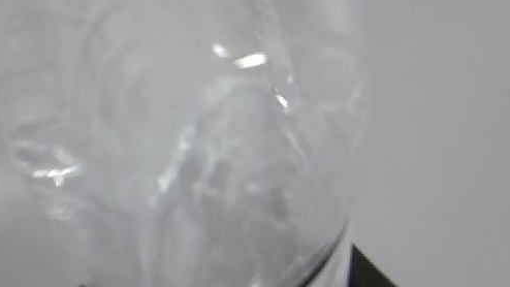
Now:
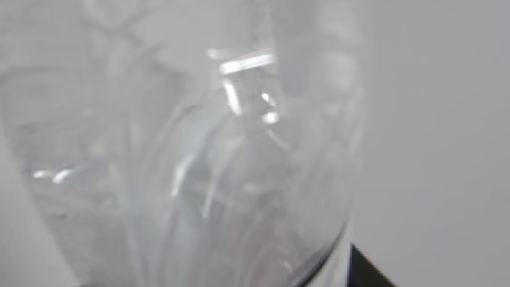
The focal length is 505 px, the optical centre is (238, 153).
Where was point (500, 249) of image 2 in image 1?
out of view
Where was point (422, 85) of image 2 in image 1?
out of view
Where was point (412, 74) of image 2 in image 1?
out of view
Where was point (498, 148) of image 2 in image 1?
out of view
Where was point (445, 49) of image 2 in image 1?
out of view
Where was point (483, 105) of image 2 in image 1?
out of view
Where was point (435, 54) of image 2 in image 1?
out of view
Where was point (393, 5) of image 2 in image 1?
out of view
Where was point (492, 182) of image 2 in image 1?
out of view
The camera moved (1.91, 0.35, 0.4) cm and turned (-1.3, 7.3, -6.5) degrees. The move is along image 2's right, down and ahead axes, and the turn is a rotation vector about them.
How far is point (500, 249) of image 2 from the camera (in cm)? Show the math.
Same point in image 1: out of view, so can't triangulate
Depth by eye: about 31.5 cm
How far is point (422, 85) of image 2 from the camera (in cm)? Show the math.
Same point in image 1: out of view, so can't triangulate
Depth by eye: about 30.1 cm
